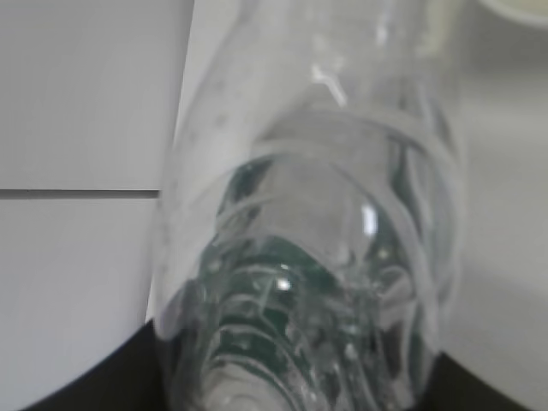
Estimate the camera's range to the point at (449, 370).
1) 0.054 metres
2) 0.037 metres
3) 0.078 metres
3)
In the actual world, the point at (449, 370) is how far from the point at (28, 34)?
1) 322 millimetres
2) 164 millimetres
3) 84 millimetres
1)
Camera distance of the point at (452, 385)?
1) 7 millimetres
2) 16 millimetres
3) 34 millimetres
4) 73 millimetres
4)
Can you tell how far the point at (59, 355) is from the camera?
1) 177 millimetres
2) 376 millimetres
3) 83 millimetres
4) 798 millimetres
2)
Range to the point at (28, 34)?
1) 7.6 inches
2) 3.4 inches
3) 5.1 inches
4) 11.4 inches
4)
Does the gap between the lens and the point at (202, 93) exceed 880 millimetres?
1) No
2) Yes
1)
